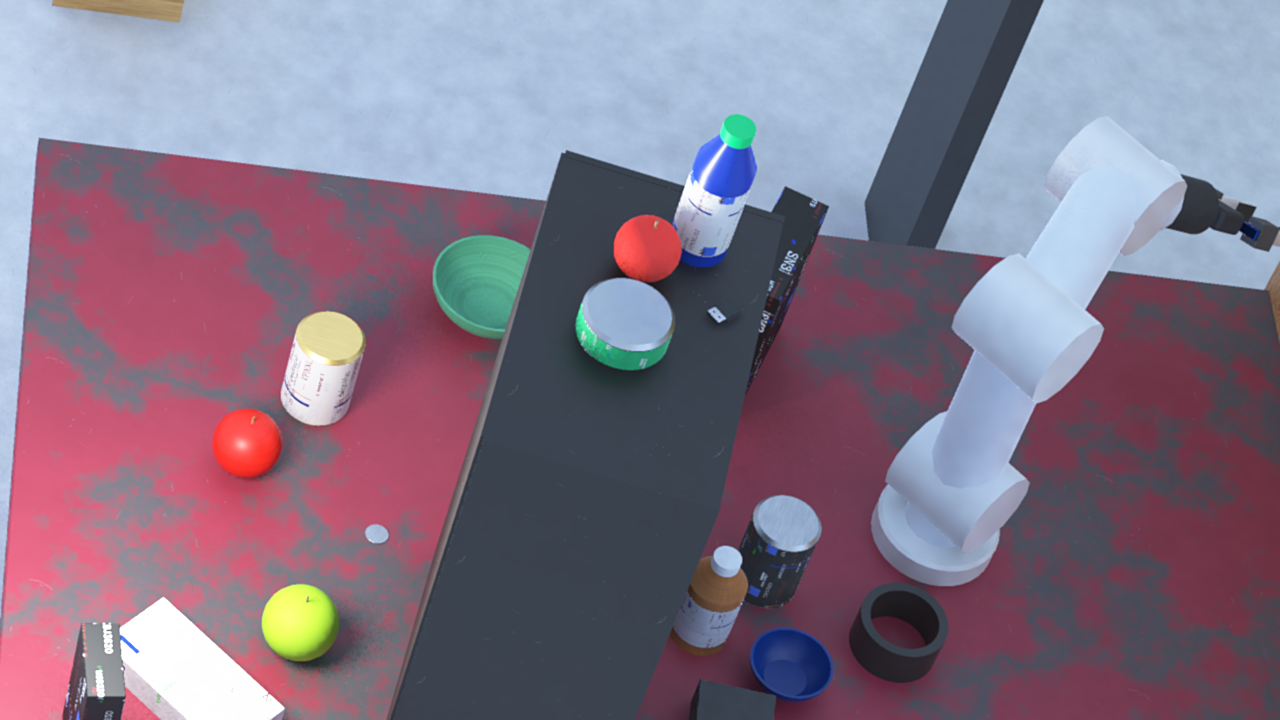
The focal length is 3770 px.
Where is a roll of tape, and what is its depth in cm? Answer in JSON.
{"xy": [891, 655], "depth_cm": 395.1}
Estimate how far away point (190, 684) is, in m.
3.728
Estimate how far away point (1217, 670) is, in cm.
409.7
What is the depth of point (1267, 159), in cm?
563.3
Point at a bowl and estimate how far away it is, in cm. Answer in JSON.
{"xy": [480, 282], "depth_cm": 420.4}
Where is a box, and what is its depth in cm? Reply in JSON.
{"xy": [96, 675], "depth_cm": 356.5}
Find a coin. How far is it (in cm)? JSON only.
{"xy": [376, 534], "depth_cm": 394.7}
